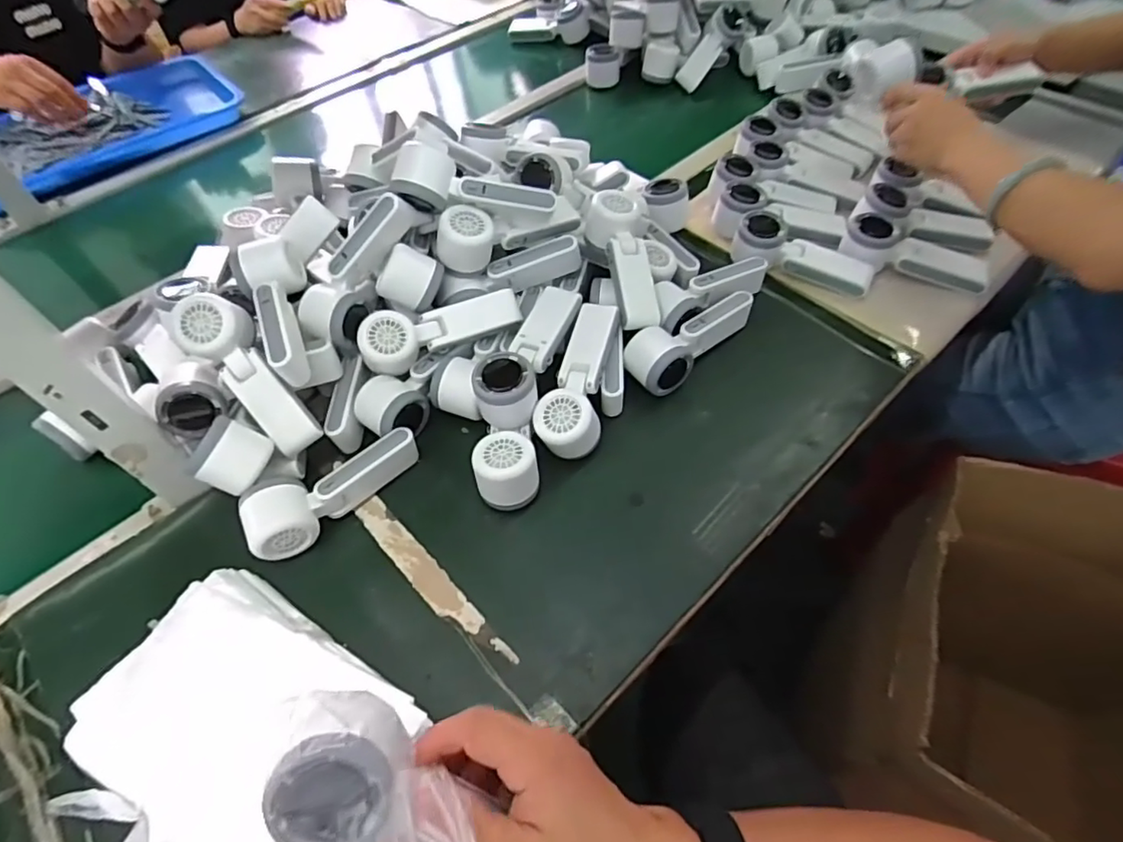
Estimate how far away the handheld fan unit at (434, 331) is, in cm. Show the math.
Opposite edges: (358, 349), (521, 319)
Physical size ≈ 17.4 cm
Size in the image = √((521 − 358)² + (349 − 319)²) = 166 px
Focal length ≈ 580 px
Depth = focal length × physical size / size in the image = 580 × 17.4 / 166 = 60.8 cm
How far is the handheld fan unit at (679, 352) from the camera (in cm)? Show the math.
Opposite edges: (643, 387), (747, 291)
Physical size ≈ 15.4 cm
Size in the image = √((747 − 643)² + (387 − 291)²) = 142 px
Depth = focal length × physical size / size in the image = 580 × 15.4 / 142 = 62.9 cm
